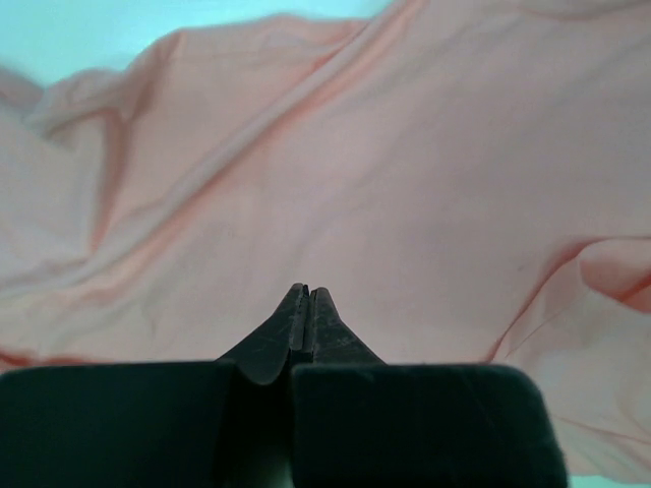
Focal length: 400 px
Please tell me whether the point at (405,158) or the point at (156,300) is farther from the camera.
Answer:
The point at (156,300).
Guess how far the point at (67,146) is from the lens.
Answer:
The point at (67,146) sits about 25 cm away.
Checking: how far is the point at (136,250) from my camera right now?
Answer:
27 cm, roughly.
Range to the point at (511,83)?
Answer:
Around 22 cm.
